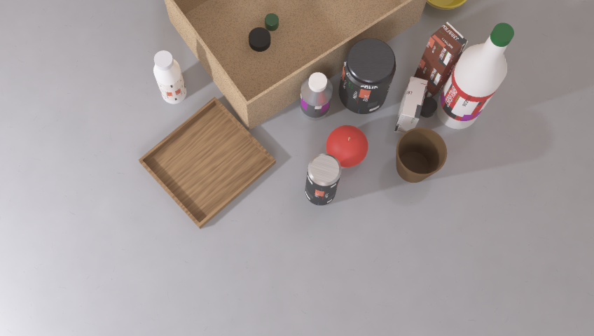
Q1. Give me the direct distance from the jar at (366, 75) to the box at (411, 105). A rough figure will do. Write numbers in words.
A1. Ten centimetres.

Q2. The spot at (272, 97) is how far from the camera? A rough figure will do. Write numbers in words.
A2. One hundred thirty-one centimetres.

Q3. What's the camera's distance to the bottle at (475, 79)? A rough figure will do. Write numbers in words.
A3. One hundred twenty centimetres.

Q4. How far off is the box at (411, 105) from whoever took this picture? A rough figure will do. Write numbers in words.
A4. One hundred thirty centimetres.

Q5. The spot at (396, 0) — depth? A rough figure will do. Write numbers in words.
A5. One hundred forty-six centimetres.

